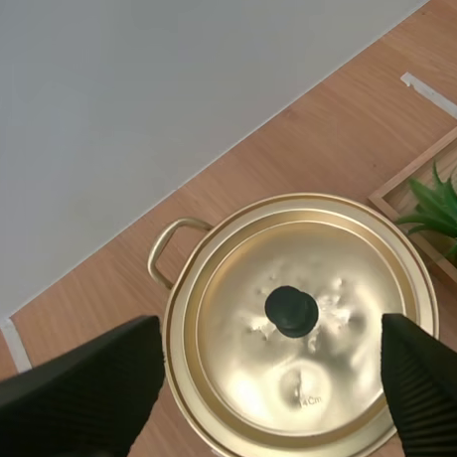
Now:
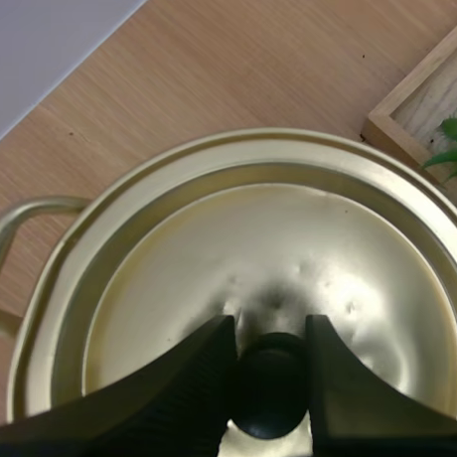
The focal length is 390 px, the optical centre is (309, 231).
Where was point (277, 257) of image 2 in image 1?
[296, 256]
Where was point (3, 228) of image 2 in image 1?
[169, 227]
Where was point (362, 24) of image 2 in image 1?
[375, 147]
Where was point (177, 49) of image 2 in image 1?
[264, 158]
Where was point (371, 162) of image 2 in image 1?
[351, 211]
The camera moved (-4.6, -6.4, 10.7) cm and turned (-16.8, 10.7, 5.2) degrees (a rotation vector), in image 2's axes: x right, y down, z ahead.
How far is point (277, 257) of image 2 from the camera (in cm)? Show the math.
Match in image 1: (296, 256)
Lens distortion: small
With the camera's turn undone = (296, 256) rotated by (16.8, -10.7, -5.2) degrees = (217, 144)
Disparity in y = 144 - 257 = -113 px
Pixels from centre = 144 - 231 = -87 px
Depth = (focal length * move down - pixels from centre * move ahead) / disparity = (390 * (-6.4) - (-87) * 10.7) / (-113) = (-2496 - (-930.9)) / (-113) = -1565.1 / (-113) = 13.9 cm
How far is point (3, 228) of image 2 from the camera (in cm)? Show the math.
Match in image 1: (169, 227)
Lens distortion: too large to triangulate
Estimated depth ≈ 12.4 cm
